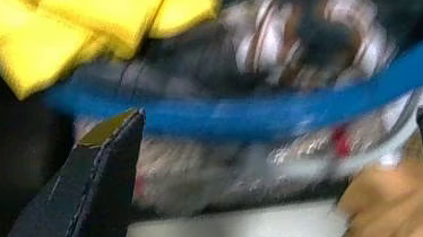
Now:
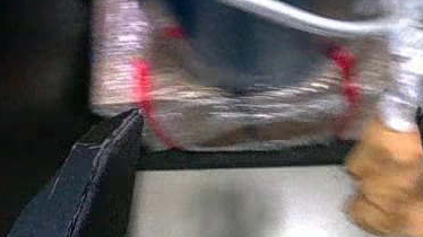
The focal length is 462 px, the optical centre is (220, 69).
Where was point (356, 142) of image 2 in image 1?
[351, 178]
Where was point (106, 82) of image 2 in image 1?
hidden
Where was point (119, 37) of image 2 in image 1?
hidden
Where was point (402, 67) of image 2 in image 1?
hidden
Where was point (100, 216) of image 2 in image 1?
on the gripper
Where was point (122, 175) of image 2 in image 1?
on the gripper
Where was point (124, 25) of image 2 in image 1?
hidden
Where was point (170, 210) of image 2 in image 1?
out of view
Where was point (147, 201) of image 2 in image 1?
out of view
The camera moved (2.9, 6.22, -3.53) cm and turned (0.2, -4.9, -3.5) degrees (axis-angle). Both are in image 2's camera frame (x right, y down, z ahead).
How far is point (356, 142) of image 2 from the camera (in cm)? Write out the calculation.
Match in image 1: (351, 178)
Lens distortion: small
With the camera's turn undone = (351, 178) rotated by (-0.2, 4.9, 3.5) degrees = (388, 192)
Parallax in y = 192 - 142 = 50 px
Pixels from centre = 192 - 69 = 123 px
Depth = (focal length * move down - pixels from centre * move ahead) / parallax = (462 * 6.22 - 123 * (-3.53)) / 50 = (2873.64 - (-434.19)) / 50 = 3307.83 / 50 = 66.2 cm
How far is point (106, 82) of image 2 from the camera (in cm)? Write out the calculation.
Match in image 1: hidden, so can't triangulate
Depth: about 51.4 cm
